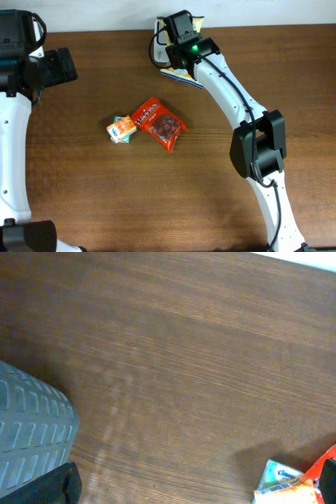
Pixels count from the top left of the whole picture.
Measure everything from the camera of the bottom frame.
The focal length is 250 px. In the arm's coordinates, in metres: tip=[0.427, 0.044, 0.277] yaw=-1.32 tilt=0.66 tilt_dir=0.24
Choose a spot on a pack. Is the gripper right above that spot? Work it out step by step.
Pack: at (287, 493)
Where the gripper would land: (200, 447)
Gap right in the picture ≈ 0.113 m
Gap up in the picture ≈ -0.054 m
Picture right, in the arm's axes = (cos(yaw), sin(yaw)) = (cos(-1.32), sin(-1.32)) = (0.248, -0.969)
Picture up, in the arm's axes = (-sin(yaw), cos(yaw)) = (0.969, 0.248)
Move = gap right * picture right + gap up * picture up = 0.113 * (0.248, -0.969) + (-0.054) * (0.969, 0.248) = (-0.024, -0.123) m
New position = tip + move = (0.427, 0.044) + (-0.024, -0.123) = (0.403, -0.079) m
Distance to move = sqrt((-0.024)^2 + (-0.123)^2) = 0.125 m
Lined up (within 0.02 m)? 0.125 >= 0.02, so no
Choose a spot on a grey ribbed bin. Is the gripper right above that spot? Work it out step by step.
Grey ribbed bin: at (6, 432)
Where the gripper would land: (200, 447)
Gap right in the picture ≈ -0.169 m
Gap up in the picture ≈ 0.017 m
Picture right, in the arm's axes = (cos(yaw), sin(yaw)) = (cos(-1.32), sin(-1.32)) = (0.248, -0.969)
Picture up, in the arm's axes = (-sin(yaw), cos(yaw)) = (0.969, 0.248)
Move = gap right * picture right + gap up * picture up = -0.169 * (0.248, -0.969) + 0.017 * (0.969, 0.248) = (-0.025, 0.168) m
New position = tip + move = (0.427, 0.044) + (-0.025, 0.168) = (0.402, 0.212) m
Distance to move = sqrt((-0.025)^2 + 0.168^2) = 0.170 m
Lined up (within 0.02 m)? 0.170 >= 0.02, so no
